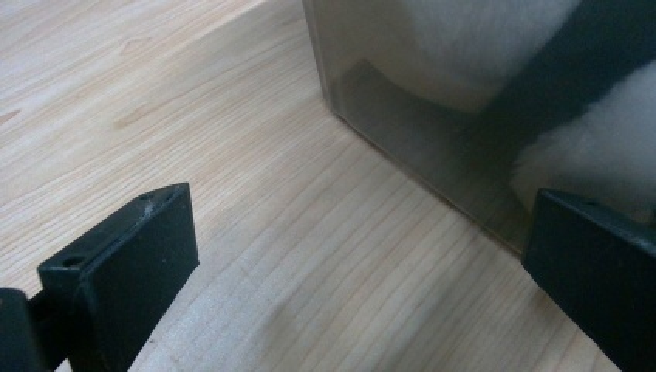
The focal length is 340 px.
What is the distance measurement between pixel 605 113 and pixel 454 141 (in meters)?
0.040

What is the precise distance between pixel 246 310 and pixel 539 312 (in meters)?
0.107

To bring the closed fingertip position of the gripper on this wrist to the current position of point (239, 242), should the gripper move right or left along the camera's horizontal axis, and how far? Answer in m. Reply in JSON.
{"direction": "left", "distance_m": 0.047}

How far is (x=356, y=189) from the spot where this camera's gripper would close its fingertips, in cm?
3.7

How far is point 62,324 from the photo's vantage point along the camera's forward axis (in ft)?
0.178

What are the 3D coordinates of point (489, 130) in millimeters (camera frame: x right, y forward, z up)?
(43, 89, 14)

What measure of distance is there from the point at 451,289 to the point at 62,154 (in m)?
0.194

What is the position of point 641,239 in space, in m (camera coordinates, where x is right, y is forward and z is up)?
(0.059, 0.062, -0.010)

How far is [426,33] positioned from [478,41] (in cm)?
1.4

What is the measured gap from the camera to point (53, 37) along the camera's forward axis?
0.724 feet

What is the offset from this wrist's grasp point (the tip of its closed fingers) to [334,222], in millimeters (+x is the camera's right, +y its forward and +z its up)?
(-7, 29, -9)

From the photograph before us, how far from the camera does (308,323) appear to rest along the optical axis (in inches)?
4.82

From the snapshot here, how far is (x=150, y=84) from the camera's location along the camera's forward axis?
0.192 meters

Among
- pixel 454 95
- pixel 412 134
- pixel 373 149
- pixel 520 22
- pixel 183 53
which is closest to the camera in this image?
pixel 520 22

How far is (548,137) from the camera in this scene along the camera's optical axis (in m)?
0.077

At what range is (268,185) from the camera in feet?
0.502

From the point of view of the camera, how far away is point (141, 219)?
0.224ft

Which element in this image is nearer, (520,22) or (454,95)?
(520,22)

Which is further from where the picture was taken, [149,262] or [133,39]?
[133,39]

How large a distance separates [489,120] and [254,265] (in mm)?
99

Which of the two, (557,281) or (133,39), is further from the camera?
(133,39)

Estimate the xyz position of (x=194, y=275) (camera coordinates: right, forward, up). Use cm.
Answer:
(-5.3, 13.4, -3.6)

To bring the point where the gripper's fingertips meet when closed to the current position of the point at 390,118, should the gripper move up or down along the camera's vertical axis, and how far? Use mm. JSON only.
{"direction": "up", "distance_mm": 32}

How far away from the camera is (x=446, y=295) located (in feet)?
0.410

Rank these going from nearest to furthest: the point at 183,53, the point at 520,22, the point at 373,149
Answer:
the point at 520,22 < the point at 373,149 < the point at 183,53

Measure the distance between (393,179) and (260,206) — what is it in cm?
6.1

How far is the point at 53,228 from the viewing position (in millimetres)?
148
